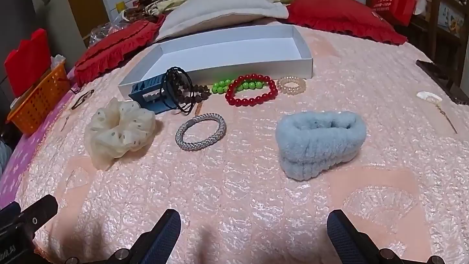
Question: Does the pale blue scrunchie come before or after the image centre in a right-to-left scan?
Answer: before

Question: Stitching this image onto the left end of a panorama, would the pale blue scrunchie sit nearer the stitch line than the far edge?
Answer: yes

